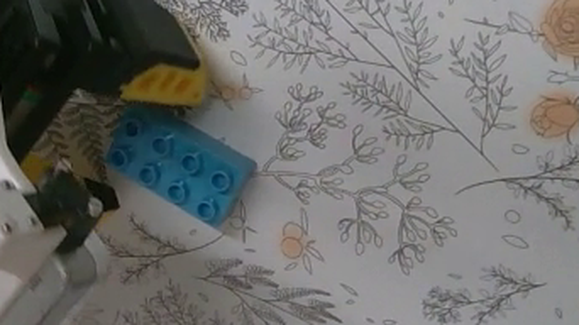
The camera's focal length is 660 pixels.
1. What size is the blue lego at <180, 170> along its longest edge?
roughly 0.066 meters
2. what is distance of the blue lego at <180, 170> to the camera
roughly 0.304 meters
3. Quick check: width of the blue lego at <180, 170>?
roughly 0.036 meters
